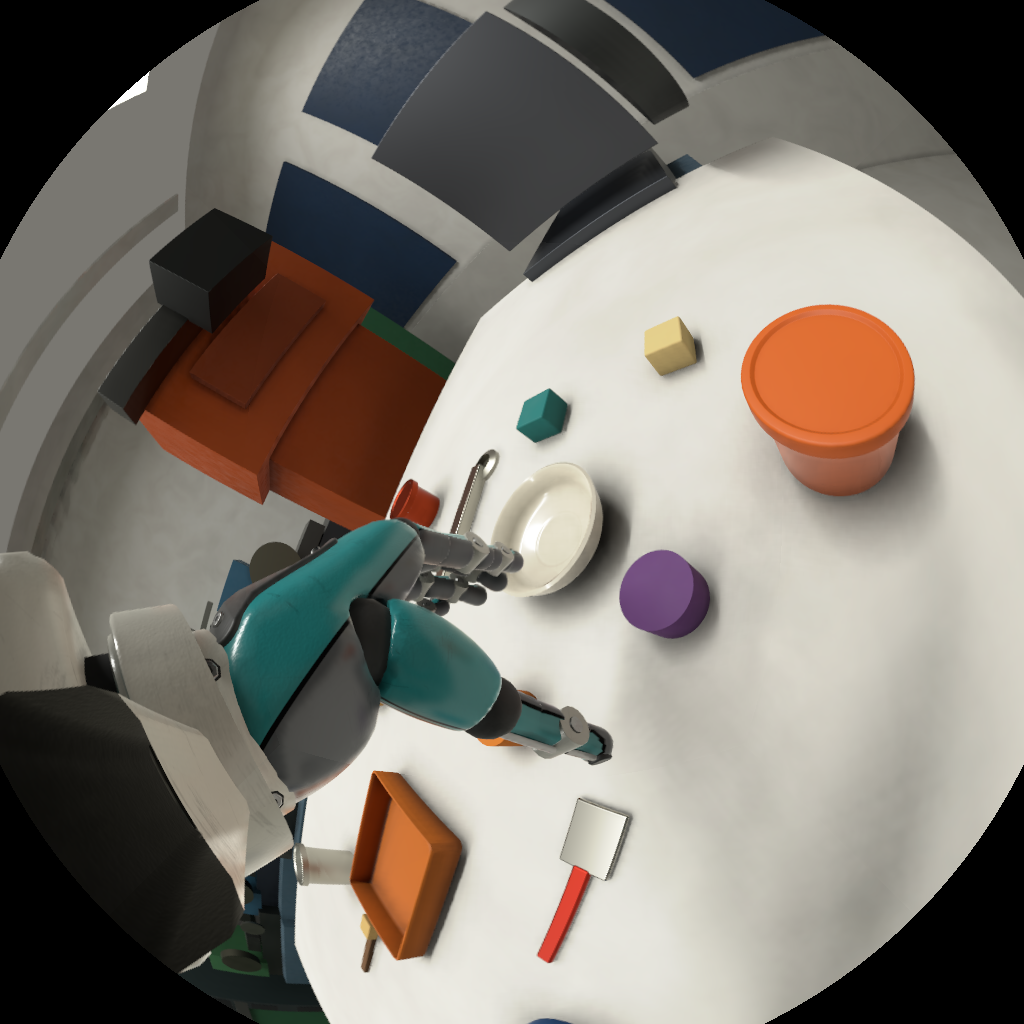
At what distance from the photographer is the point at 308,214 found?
6.408 ft

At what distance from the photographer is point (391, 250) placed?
2380 mm

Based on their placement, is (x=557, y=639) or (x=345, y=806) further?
(x=345, y=806)

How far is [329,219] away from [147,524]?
3.551 m

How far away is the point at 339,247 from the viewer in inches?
92.42

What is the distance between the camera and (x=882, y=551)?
0.086m

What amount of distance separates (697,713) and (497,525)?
19.5cm

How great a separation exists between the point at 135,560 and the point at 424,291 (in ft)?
13.596

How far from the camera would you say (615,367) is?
0.963ft

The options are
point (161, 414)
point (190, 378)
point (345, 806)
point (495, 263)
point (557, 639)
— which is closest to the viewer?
point (557, 639)

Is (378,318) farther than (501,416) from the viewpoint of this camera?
Yes

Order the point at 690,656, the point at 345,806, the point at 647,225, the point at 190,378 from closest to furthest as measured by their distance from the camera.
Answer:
the point at 690,656 → the point at 345,806 → the point at 647,225 → the point at 190,378

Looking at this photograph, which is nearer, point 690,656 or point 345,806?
point 690,656

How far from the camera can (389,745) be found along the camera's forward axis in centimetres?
30.4

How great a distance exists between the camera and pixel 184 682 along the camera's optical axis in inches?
0.89

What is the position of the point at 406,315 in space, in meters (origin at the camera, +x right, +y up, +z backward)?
(-1.126, 2.097, -3.142)

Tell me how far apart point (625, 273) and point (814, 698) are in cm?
48.0

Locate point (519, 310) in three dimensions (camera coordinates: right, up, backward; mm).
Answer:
(15, 416, -627)

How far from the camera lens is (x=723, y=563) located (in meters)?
0.151

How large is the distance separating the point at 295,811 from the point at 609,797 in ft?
7.225

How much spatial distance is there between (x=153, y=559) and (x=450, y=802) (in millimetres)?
4181

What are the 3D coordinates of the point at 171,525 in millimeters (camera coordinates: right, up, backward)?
(-3578, -142, -2349)

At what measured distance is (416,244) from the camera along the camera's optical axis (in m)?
2.305
